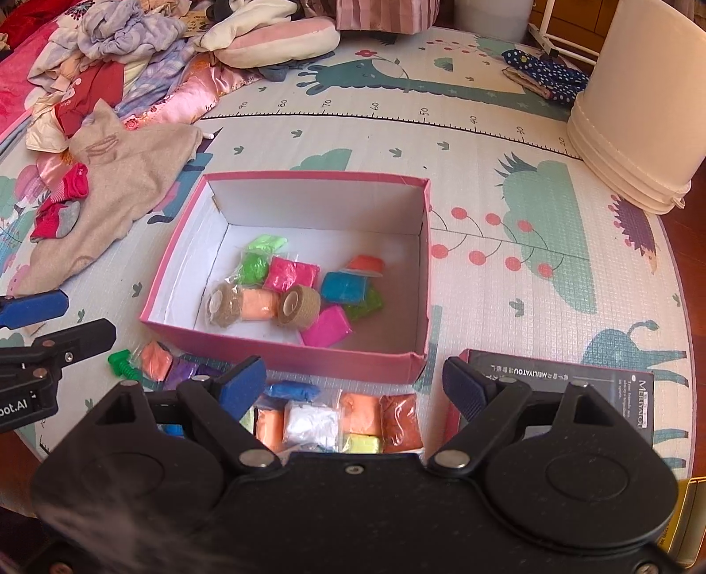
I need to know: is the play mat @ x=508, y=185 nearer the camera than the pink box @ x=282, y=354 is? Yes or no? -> No.
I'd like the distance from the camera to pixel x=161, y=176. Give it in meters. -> Looks like 0.511 meters.
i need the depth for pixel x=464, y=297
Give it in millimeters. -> I'd estimate 396 millimeters.
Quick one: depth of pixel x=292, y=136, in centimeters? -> 56.8 centimeters.
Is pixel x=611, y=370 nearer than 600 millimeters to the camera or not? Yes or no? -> Yes.
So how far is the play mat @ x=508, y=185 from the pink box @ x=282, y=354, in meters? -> Just about 0.437 meters.
